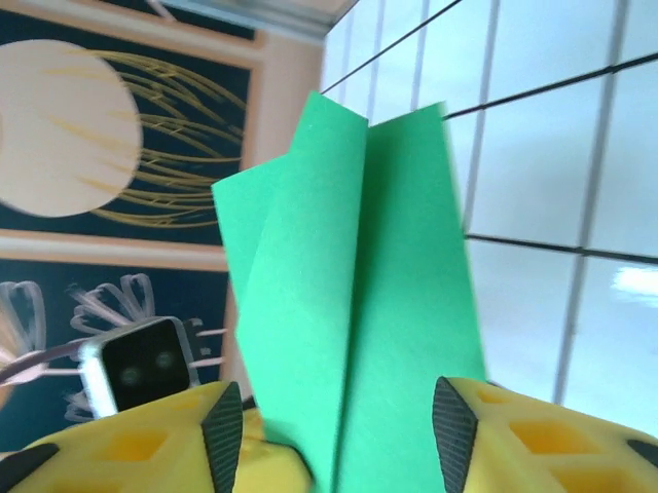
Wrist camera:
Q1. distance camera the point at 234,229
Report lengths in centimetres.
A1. ~14.9 cm

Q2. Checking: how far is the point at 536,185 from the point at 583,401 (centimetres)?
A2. ~13.1 cm

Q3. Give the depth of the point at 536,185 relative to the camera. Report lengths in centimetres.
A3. ~26.0 cm

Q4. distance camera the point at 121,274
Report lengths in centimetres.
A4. ~65.3 cm

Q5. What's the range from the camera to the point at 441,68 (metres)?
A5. ~0.364 m

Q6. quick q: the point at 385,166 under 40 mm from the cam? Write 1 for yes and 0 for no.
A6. 0

